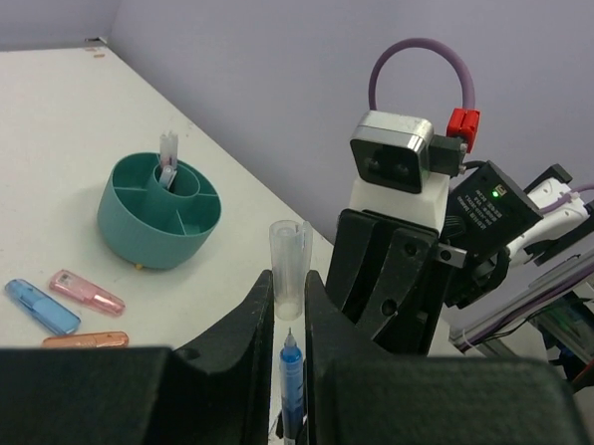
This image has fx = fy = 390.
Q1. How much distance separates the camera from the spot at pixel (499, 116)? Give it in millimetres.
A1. 656

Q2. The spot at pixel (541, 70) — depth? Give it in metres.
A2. 0.606

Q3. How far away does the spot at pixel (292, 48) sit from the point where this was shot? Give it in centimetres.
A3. 74.2

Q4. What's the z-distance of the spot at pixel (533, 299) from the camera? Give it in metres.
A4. 0.726

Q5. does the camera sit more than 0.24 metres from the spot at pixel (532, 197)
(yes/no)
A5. Yes

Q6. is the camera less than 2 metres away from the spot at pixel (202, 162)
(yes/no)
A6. Yes

